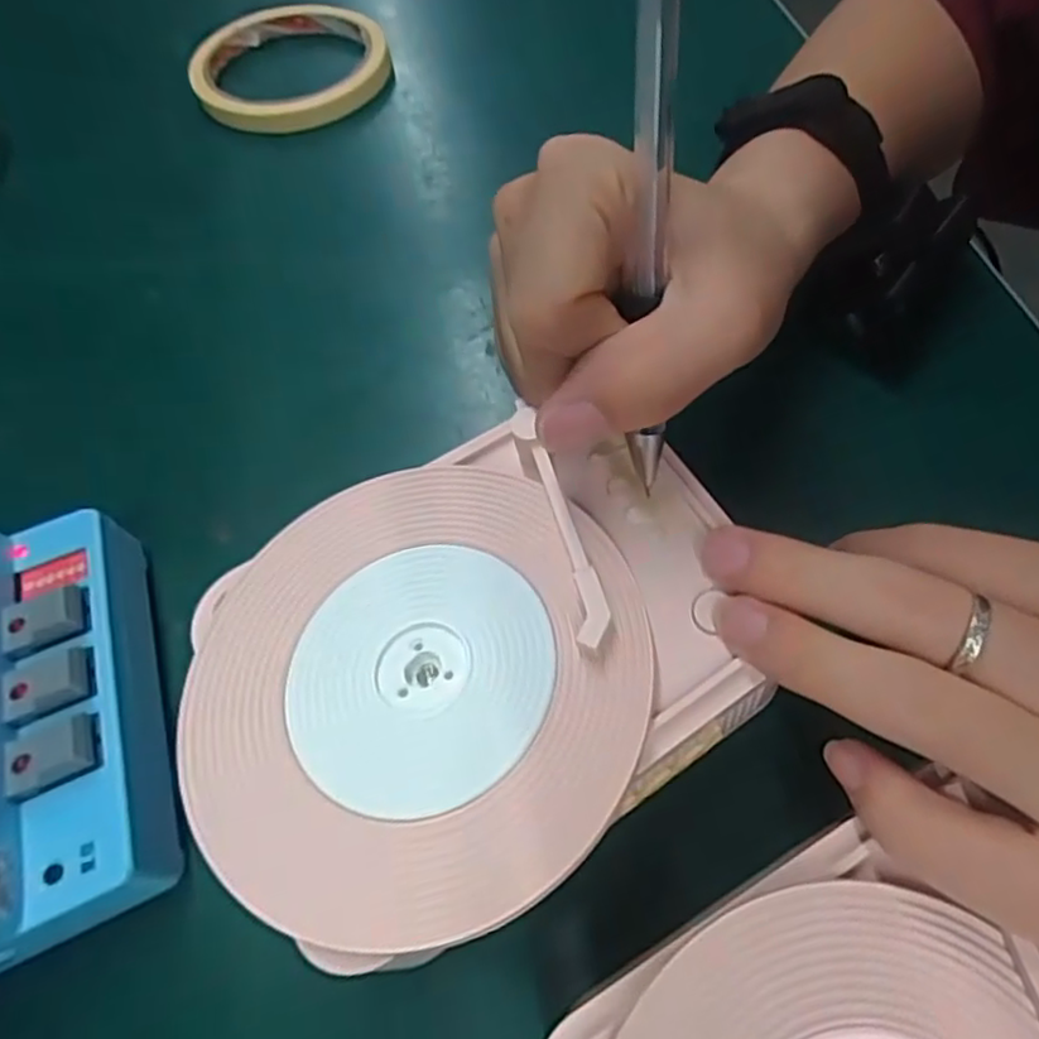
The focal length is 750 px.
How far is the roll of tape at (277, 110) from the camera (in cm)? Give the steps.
Opposite edges: (191, 89), (390, 49)
True size ≈ 10.0 cm
Apparent size = √((390 - 191)² + (89 - 49)²) = 203 px
Distance = focal length · true size / apparent size = 750 · 10.0 / 203 = 36.9 cm
